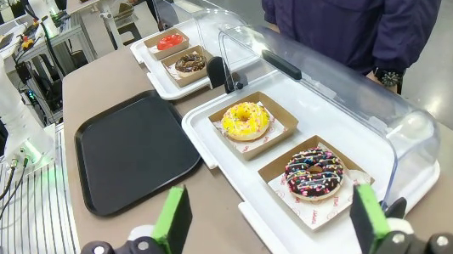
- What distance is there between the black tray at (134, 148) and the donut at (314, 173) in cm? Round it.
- About 39 cm
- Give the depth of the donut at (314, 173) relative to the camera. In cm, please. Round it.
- About 46 cm
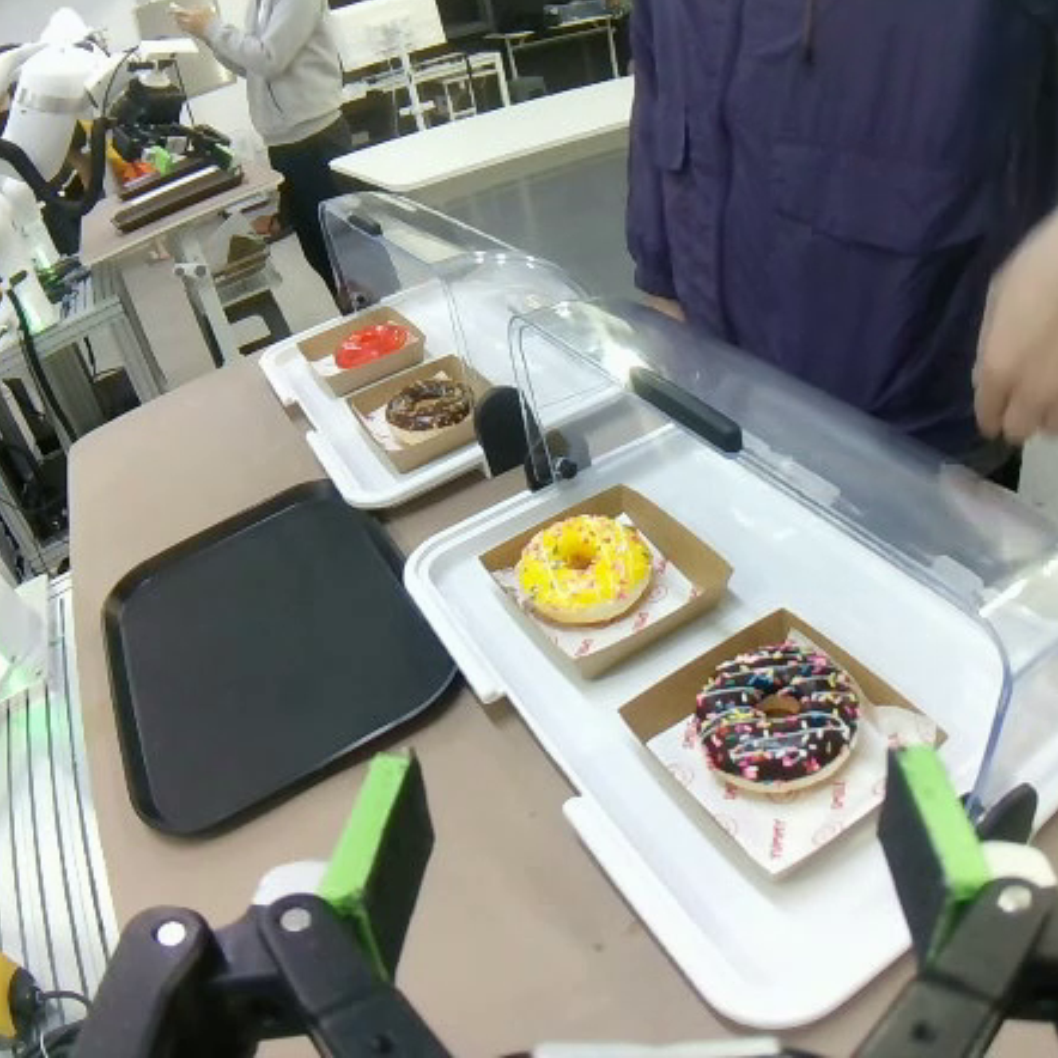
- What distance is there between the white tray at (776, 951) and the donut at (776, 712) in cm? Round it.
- About 13 cm
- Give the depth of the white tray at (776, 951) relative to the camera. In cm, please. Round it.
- About 38 cm
